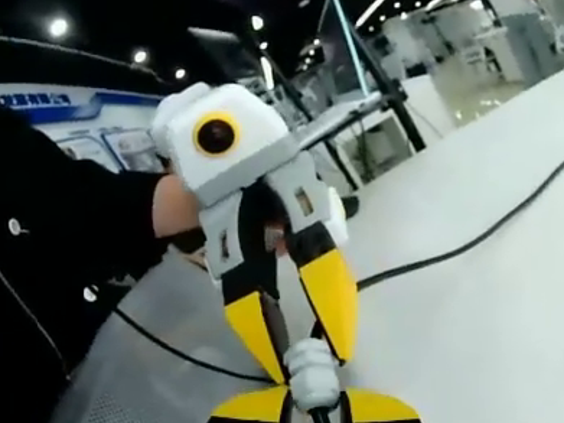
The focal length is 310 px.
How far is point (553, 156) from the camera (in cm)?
30.5
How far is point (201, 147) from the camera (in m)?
0.17
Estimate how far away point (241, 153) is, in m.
0.17
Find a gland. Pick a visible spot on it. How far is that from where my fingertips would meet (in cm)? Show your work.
Where the fingertips would meet: at (311, 380), depth ≈ 12.5 cm
Gland: at (313, 374), depth ≈ 10.9 cm
Ahead = object depth − fingertip depth = 10.9 − 12.5 = -1.6 cm
Right of the fingertips ≈ 0.0 cm
Down from the fingertips ≈ -1.0 cm
Total distance = √(ahead² + right² + down²) = √((-1.6)² + 0.0² + (-1.0)²) = 1.9 cm
